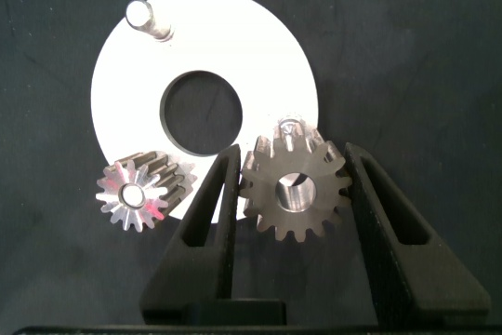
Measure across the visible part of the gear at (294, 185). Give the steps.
True size ≈ 3.9 cm
Edges: (257, 138), (322, 221)
Size in pixels = √((322 − 257)² + (221 − 138)²) = 105 px
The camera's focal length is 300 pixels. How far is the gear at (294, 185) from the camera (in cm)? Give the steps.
Depth = focal length × true size / size in pixels = 300 × 3.9 / 105 = 11.1 cm
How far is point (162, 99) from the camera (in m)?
0.181
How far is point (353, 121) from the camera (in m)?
0.177
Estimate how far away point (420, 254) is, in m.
0.072
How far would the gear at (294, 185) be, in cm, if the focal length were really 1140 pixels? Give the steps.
Depth = focal length × true size / size in pixels = 1140 × 3.9 / 105 = 42.3 cm
